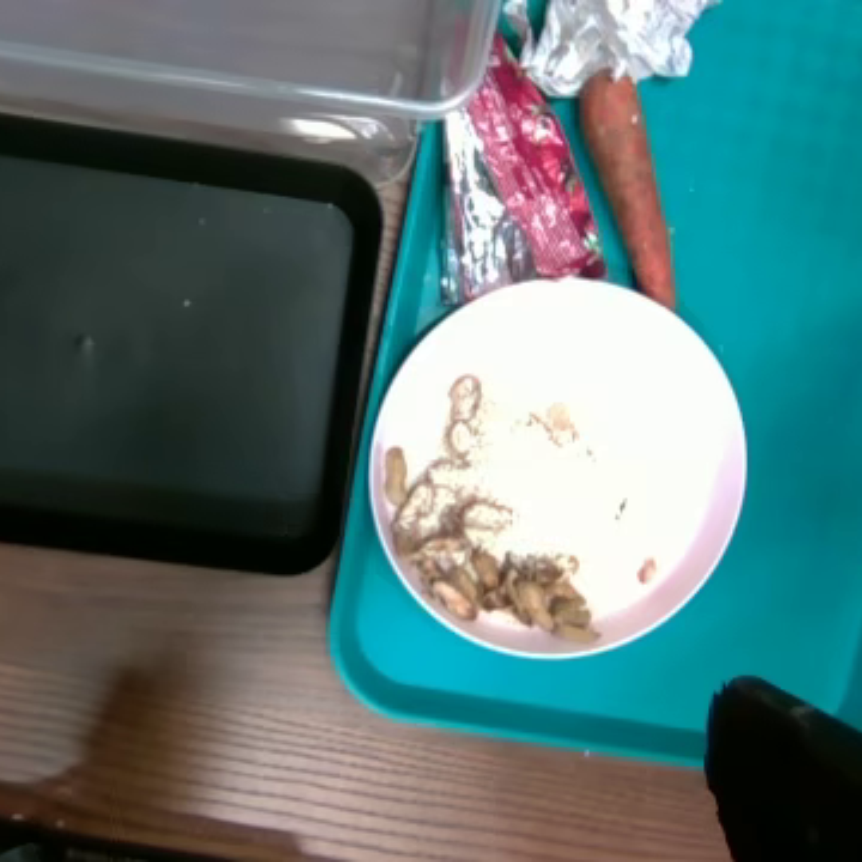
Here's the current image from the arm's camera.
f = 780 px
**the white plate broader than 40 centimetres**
no

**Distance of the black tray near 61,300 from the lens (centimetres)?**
37.5 centimetres

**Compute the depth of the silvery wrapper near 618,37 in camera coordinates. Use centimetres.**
34.9 centimetres

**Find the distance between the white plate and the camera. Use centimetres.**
38.3 centimetres

